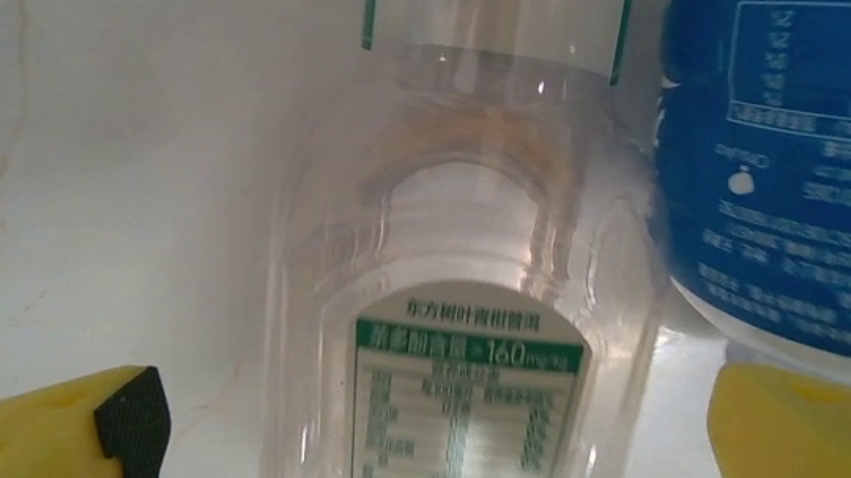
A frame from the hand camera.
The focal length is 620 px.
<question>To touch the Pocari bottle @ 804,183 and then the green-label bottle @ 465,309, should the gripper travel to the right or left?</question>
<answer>left</answer>
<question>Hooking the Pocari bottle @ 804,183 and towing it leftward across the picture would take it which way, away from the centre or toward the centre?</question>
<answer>toward the centre</answer>
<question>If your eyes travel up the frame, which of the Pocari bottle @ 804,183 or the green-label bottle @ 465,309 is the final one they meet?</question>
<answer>the Pocari bottle</answer>
